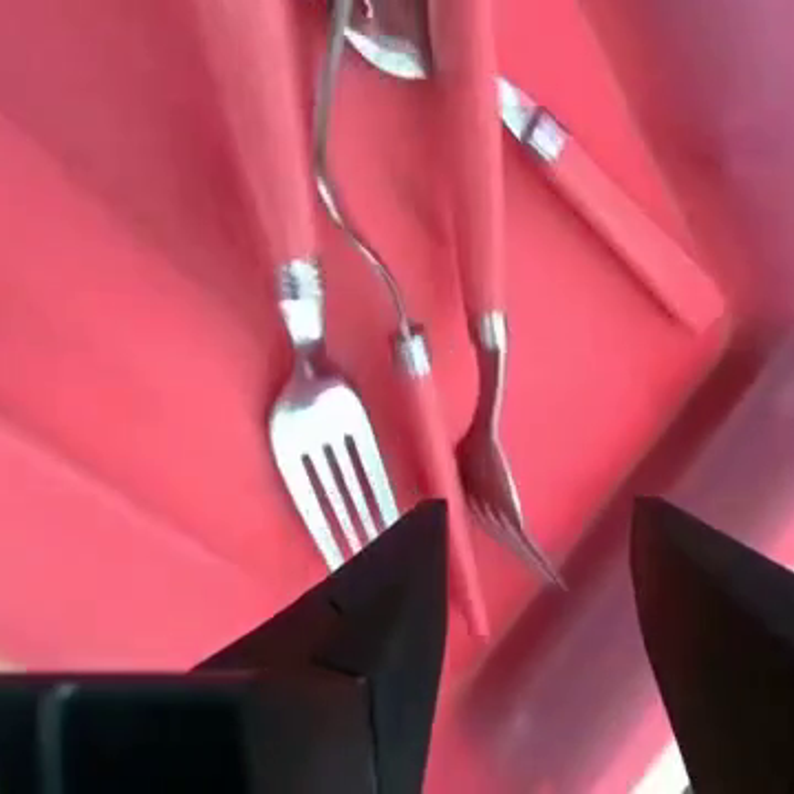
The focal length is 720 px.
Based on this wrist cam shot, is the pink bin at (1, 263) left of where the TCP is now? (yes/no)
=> yes
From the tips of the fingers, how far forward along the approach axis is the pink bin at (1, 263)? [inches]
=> about 1.5 in
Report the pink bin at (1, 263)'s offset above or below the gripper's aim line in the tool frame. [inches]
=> 1.3 in up
